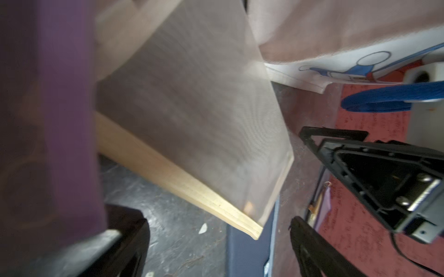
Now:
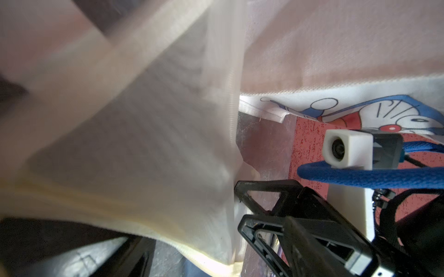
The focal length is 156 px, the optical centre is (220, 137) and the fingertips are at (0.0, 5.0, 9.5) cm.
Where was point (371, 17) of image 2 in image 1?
out of view
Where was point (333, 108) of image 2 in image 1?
[386, 61]
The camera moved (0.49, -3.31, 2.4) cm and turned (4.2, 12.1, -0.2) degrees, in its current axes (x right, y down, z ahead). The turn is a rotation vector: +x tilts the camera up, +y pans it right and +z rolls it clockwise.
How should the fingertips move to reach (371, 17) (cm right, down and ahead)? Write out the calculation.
In image 1: out of view, so can't triangulate
Depth by eye ≈ 9.1 cm
Right of the camera ≈ 8.9 cm
Down from the camera ≈ -6.6 cm
From the fingertips = (right, down, depth) - fingertips = (8.9, -6.6, 9.1) - (0.0, 5.0, 9.5) = (8.9, -11.6, -0.4) cm
Would closing now pinch that exact spot? no
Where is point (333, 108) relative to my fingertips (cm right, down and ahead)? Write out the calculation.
In image 1: (386, 61)
Lens distortion: small, but non-square pixels can throw off triangulation
Depth by eye ≈ 15.3 cm
Right of the camera ≈ 11.2 cm
Down from the camera ≈ -2.6 cm
From the fingertips = (right, down, depth) - fingertips = (11.2, -2.6, 15.3) - (0.0, 5.0, 9.5) = (11.2, -7.6, 5.8) cm
Would closing now pinch that exact spot? no
